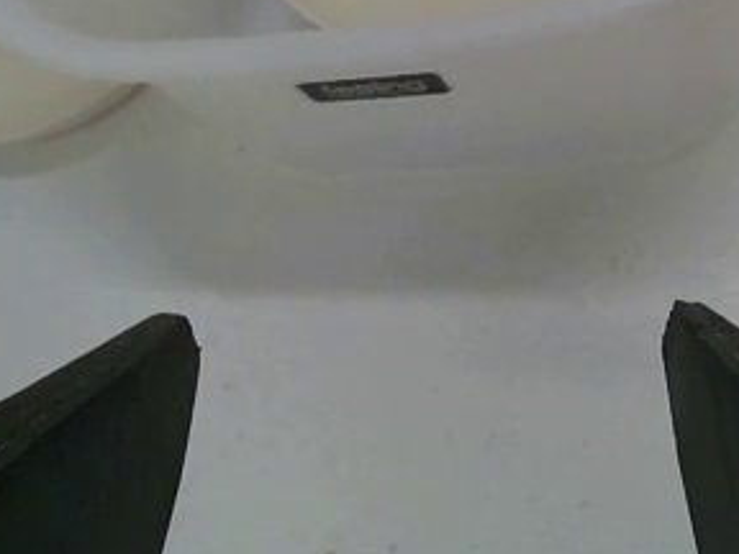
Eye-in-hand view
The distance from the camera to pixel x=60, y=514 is 10 centimeters.
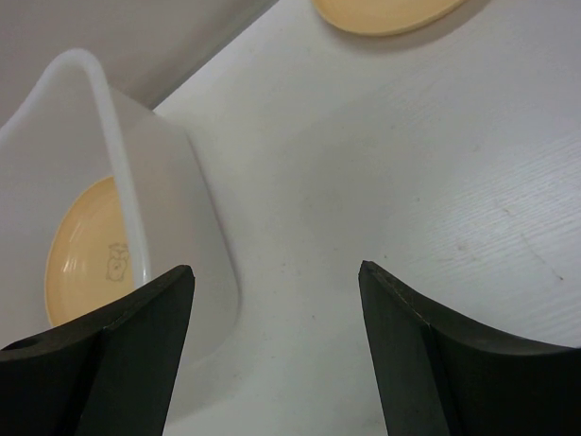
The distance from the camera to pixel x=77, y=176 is 51 centimeters.
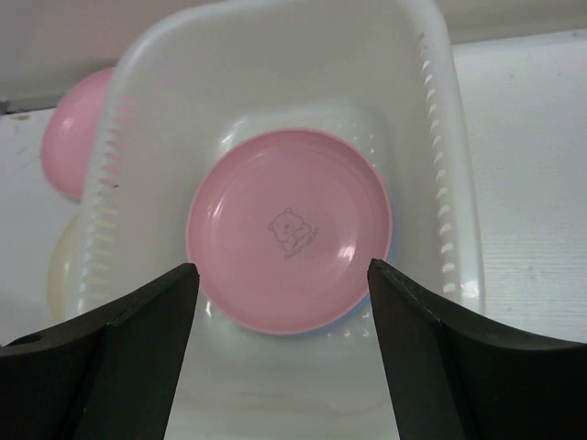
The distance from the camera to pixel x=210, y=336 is 38 centimeters.
